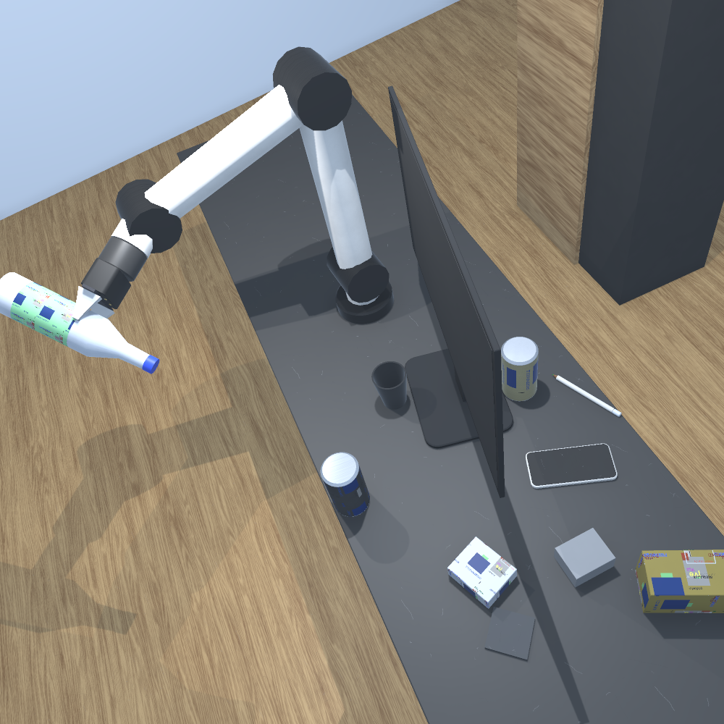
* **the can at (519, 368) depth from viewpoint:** 1.2 m.
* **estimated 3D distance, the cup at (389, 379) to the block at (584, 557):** 0.5 m.
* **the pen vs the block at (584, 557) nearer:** The block.
